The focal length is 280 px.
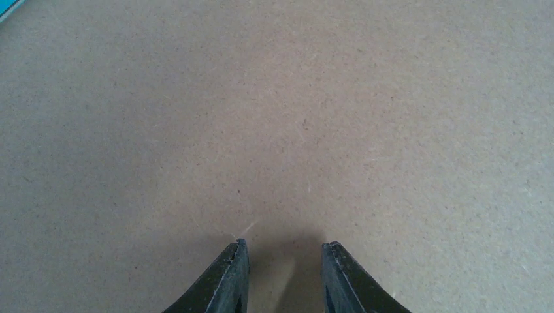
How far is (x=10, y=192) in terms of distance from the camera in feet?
0.393

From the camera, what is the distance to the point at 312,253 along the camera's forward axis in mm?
109

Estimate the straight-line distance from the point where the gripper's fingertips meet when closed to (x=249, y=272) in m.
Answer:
0.021

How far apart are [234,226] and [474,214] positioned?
0.094m

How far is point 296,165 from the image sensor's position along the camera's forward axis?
0.378ft

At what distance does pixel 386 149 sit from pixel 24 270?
155 mm

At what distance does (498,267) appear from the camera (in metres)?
0.105

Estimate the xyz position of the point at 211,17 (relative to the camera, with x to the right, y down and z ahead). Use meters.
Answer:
(-0.030, -0.064, 0.129)

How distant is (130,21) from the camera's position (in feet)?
0.430

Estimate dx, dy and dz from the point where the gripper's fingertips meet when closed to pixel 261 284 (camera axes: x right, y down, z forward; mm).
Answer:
(-8, 15, 13)

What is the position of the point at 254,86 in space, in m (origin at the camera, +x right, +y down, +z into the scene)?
(-0.010, -0.030, 0.122)

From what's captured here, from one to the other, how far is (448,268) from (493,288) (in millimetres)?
17

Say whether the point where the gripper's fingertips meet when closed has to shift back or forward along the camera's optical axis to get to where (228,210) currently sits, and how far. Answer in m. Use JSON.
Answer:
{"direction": "forward", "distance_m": 0.018}

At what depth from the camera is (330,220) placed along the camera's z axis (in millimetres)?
111

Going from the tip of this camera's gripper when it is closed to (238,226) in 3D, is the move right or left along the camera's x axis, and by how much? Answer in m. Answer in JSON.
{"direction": "left", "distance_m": 0.018}

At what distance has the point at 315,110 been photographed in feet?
0.390

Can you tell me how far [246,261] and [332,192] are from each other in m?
0.042

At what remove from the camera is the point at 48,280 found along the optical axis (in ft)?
0.369

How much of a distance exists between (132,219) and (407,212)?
110 mm

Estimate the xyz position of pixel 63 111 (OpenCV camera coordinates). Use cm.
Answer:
(-9.6, -2.0, 12.5)

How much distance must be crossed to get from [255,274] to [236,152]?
0.160 feet

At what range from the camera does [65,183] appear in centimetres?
11.9
